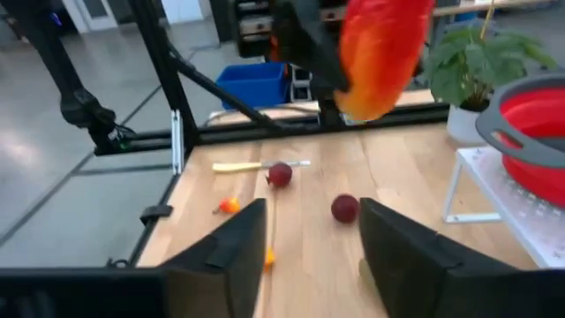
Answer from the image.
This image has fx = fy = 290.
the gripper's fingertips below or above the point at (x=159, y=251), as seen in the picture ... above
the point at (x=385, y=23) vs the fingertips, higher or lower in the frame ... higher
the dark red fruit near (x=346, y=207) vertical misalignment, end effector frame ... 17.8 cm down
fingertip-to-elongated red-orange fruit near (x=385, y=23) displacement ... 4.7 cm right, 7.2 cm up and 8.3 cm forward
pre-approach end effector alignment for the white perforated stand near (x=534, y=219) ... 24.0 cm right and 9.8 cm down
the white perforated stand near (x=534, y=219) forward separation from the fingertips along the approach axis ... 14.7 cm
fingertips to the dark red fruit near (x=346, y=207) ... 37.0 cm
